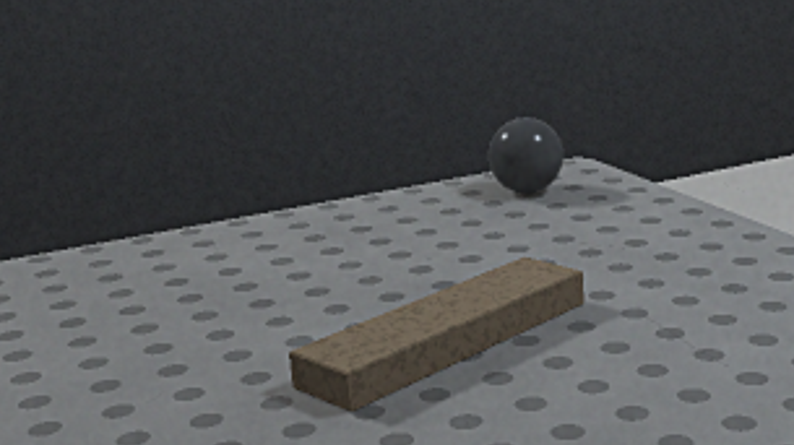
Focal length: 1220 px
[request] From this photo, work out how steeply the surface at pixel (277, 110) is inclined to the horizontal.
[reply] 90°
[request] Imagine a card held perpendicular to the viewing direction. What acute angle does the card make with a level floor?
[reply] 73°
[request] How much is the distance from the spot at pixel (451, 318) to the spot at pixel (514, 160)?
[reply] 21 cm
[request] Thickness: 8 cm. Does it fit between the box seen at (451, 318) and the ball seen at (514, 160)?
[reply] yep
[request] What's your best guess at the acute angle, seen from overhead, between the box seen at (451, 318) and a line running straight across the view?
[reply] 42°
